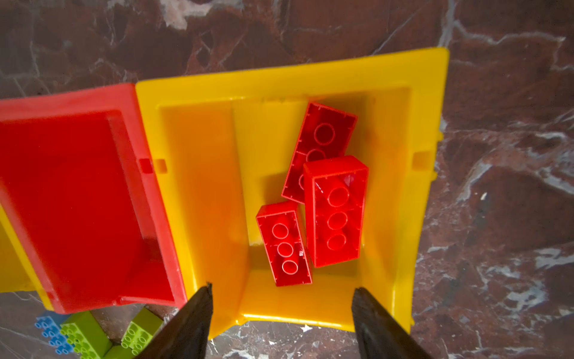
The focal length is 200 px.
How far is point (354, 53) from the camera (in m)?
0.13
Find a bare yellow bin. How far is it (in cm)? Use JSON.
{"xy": [232, 150], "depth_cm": 15.5}
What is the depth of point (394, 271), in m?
0.09
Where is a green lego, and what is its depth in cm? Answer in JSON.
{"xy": [82, 329], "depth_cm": 27.7}
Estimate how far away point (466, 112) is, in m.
0.13
